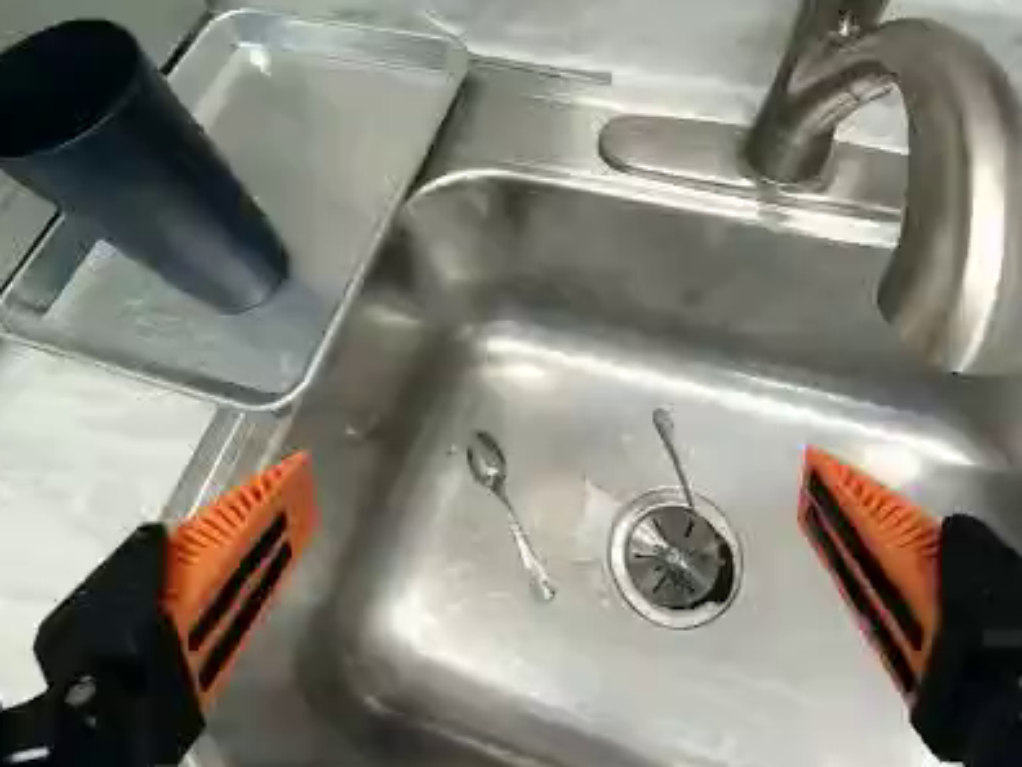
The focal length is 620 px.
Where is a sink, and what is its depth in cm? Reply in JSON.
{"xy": [440, 639], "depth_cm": 51.7}
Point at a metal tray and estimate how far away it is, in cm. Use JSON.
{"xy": [380, 107], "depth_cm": 49.2}
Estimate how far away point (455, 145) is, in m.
0.473
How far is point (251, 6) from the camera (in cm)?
53.9
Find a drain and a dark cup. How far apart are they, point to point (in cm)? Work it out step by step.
Drain: at (677, 561), depth ≈ 53.5 cm
Dark cup: at (145, 179), depth ≈ 30.1 cm
Gap in the image plane ≈ 41.5 cm
Depth gap = 53.5 - 30.1 = 23.4 cm
Distance = √(gap in the image plane² + depth gap²) = √(41.5² + 23.4²) = 47.6 cm
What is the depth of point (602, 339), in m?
0.586
